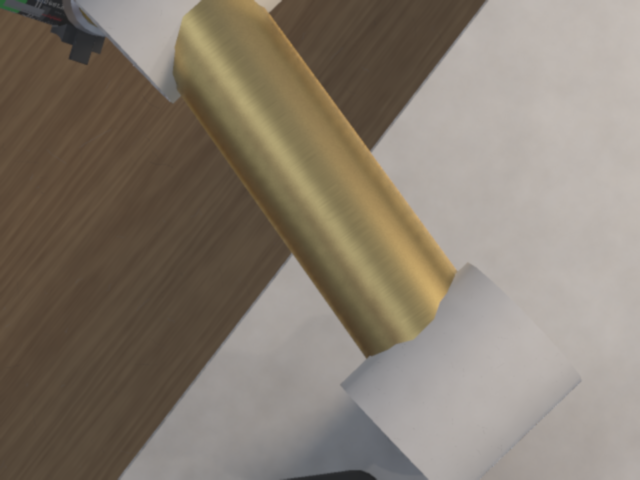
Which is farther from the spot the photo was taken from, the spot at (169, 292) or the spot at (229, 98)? The spot at (169, 292).
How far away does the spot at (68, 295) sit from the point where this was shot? About 2.50 m.
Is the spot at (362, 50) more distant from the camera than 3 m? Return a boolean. False
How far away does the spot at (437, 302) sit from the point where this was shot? About 1.21 m.
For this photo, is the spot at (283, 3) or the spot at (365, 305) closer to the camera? The spot at (365, 305).
